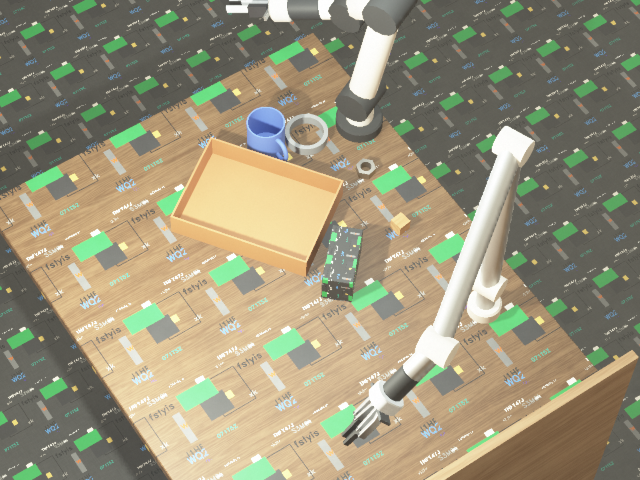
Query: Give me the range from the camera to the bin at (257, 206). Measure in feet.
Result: 12.6 feet
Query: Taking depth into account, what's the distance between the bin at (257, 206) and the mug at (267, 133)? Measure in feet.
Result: 0.6 feet
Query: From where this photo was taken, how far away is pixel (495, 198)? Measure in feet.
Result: 10.3 feet
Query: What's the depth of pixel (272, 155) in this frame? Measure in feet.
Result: 12.7 feet
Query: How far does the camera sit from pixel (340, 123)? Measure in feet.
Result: 12.9 feet
